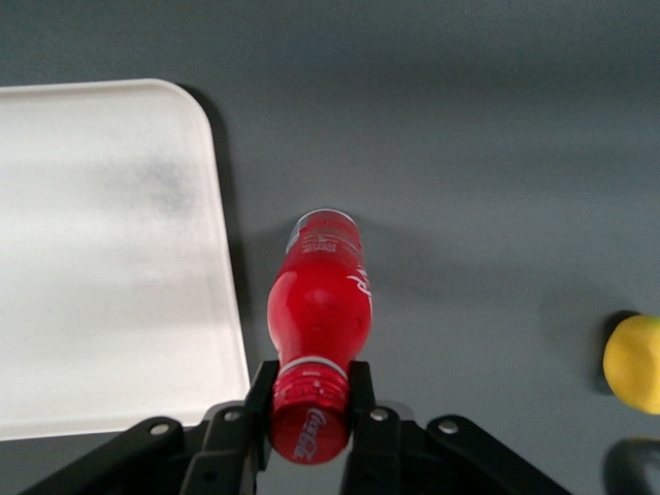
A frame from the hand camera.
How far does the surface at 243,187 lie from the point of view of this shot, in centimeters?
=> Its depth is about 27.8 cm.
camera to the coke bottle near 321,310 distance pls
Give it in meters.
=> 0.161 m, roughly.
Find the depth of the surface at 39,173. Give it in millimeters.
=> About 268 mm from the camera.
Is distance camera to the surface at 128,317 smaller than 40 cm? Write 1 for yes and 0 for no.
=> 1
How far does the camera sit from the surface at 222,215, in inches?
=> Its depth is about 11.0 in.
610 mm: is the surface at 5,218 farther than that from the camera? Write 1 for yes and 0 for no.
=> 0
